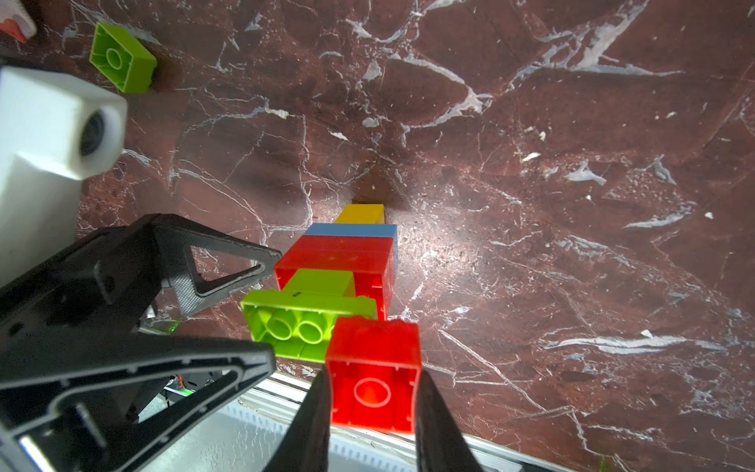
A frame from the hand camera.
Prompt: Which side of the small red brick seen at (374,360) is the midpoint between the loose green brick seen at (122,56) and the small red brick seen at (374,360), left or right?
Response: Left

Prompt: Along the camera's left-right direction, which way would the small red brick seen at (374,360) have to move to get farther from the loose green brick seen at (122,56): left or right?
Response: Right

Prompt: If this photo were rotated 180 degrees, which would then sit nearer the top edge, the loose green brick seen at (122,56) or the small red brick seen at (374,360)?
Response: The small red brick

Prompt: Sorting objects by depth in ascending order, with depth measured from the camera, which comes first, the small red brick seen at (374,360) or the loose green brick seen at (122,56)?
Response: The small red brick

